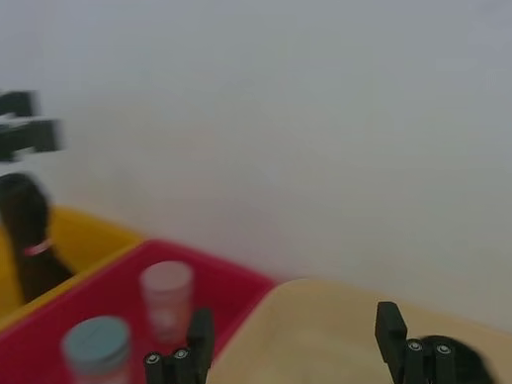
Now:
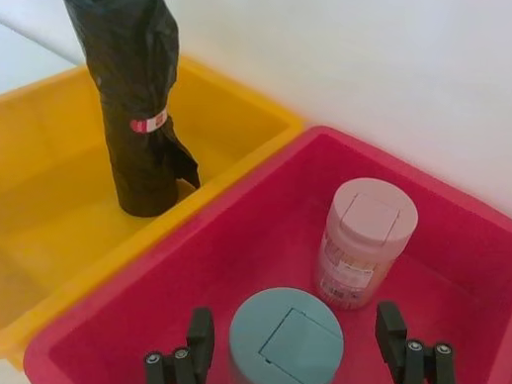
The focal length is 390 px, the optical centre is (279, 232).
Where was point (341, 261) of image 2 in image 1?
[153, 309]
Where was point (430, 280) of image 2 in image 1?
[230, 322]
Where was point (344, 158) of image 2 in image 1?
[168, 255]
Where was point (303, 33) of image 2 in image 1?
[137, 189]
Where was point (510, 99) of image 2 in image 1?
[238, 210]
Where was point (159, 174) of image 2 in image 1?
[47, 279]
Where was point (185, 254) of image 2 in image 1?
[55, 315]
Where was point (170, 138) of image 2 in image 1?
[53, 255]
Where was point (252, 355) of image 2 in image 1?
[77, 345]
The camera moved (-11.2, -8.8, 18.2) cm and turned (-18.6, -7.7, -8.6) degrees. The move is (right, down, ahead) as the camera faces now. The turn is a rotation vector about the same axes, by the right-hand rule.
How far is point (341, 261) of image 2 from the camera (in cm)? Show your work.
Same point in image 1: (153, 309)
Lens distortion: small
Without the rotation = (153, 309) rotated by (18.6, 7.7, 8.6) degrees = (209, 166)
Parallax in x = 209 - 341 = -132 px
Pixels from centre = 209 - 279 = -70 px
Depth = (focal length * move right - pixels from centre * move ahead) / parallax = (390 * (-11.2) - (-70) * 18.2) / (-132) = (-4368 - (-1274)) / (-132) = -3094 / (-132) = 23.4 cm
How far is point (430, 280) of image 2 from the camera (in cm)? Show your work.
Same point in image 1: (230, 322)
Lens distortion: small
Without the rotation = (230, 322) rotated by (18.6, 7.7, 8.6) degrees = (280, 190)
Parallax in x = 280 - 430 = -150 px
Pixels from centre = 280 - 279 = 1 px
Depth = (focal length * move right - pixels from centre * move ahead) / parallax = (390 * (-11.2) - 1 * 18.2) / (-150) = (-4368 - 18.2) / (-150) = -4386.2 / (-150) = 29.2 cm
